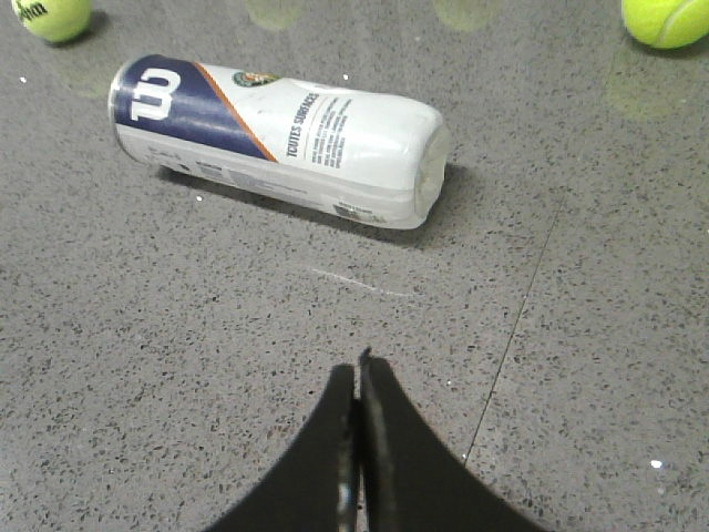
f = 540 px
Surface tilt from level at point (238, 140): 55°
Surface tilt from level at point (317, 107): 7°
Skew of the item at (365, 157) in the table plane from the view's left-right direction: 23°
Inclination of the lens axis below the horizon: 52°
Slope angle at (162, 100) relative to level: 34°
